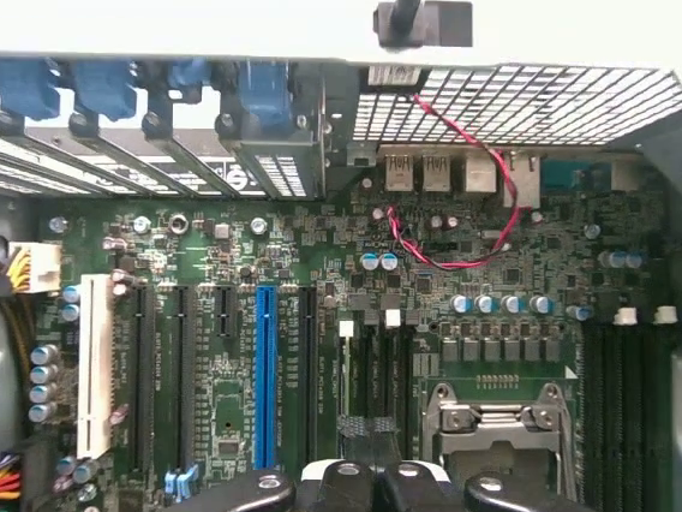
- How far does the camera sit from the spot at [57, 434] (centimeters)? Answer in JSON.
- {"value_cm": 23.1}
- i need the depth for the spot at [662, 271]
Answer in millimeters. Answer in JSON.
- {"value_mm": 243}
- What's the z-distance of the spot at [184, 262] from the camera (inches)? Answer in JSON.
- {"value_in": 9.4}
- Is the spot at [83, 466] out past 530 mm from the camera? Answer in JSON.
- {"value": false}
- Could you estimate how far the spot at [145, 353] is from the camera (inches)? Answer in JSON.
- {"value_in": 8.9}
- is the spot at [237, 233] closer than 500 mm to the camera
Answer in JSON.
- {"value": true}
